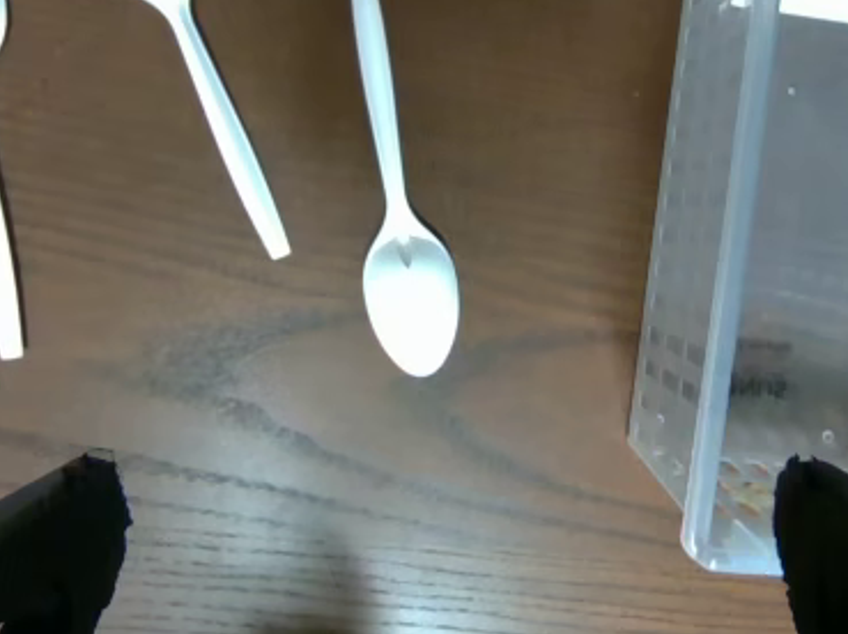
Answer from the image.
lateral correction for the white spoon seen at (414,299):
left
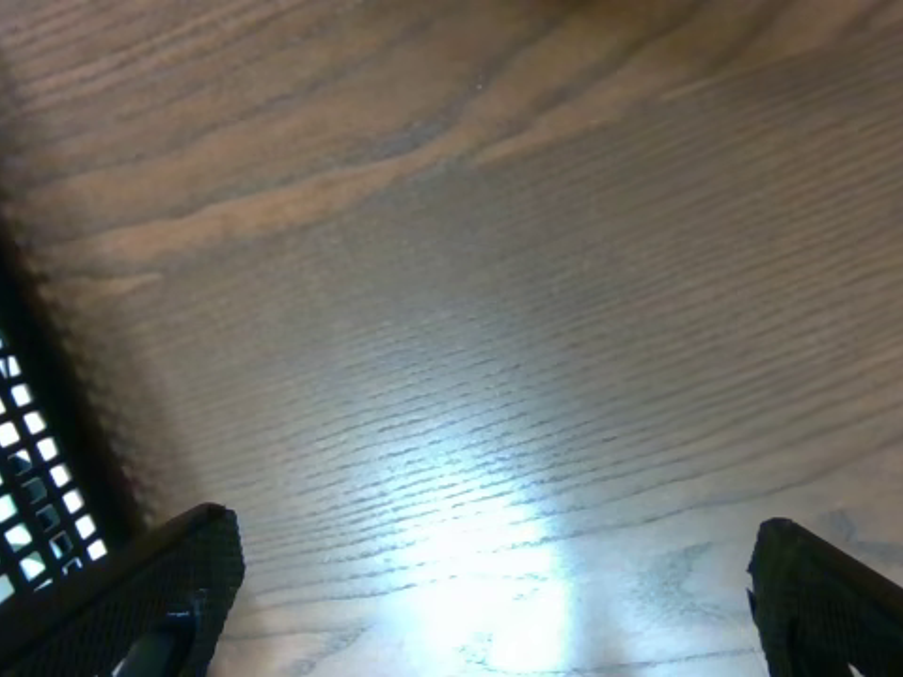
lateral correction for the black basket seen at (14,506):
left
